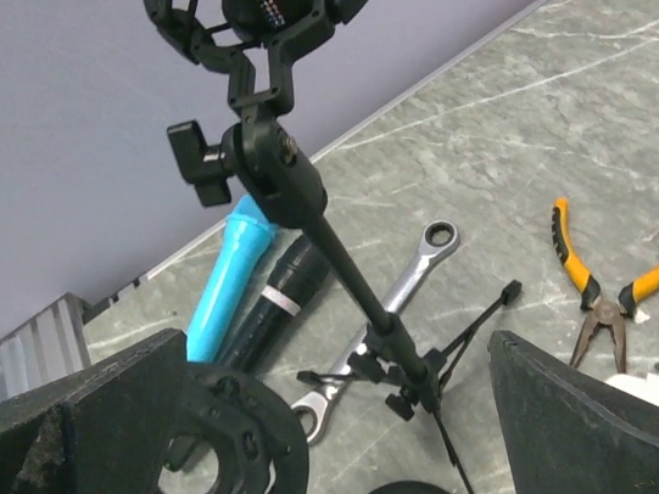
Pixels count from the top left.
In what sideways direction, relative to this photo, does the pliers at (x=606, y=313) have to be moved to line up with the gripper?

Left.

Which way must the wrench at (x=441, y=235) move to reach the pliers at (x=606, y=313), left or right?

Right.

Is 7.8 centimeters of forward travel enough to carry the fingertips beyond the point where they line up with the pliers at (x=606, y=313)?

No.

